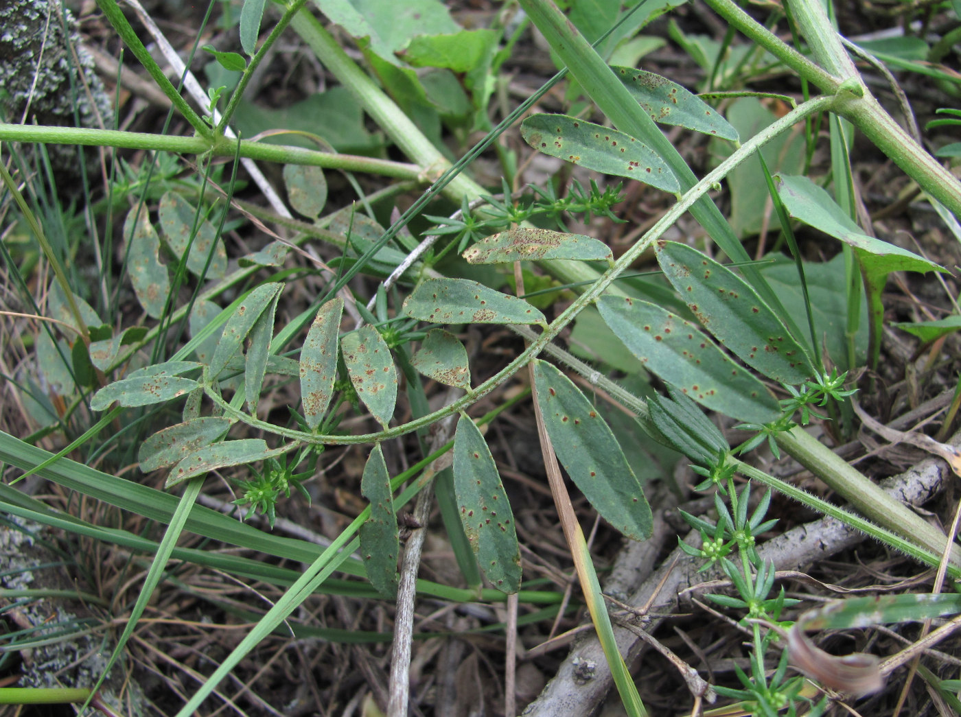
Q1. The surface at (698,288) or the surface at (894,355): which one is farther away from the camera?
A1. The surface at (894,355).

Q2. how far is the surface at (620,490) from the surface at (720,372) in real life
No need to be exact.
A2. 2 centimetres.

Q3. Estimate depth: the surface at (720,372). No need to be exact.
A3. 10 centimetres.

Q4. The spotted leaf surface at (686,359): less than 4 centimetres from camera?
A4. No.

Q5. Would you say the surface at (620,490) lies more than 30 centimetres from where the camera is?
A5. No.

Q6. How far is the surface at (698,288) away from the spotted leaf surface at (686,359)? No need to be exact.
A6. 1 centimetre.

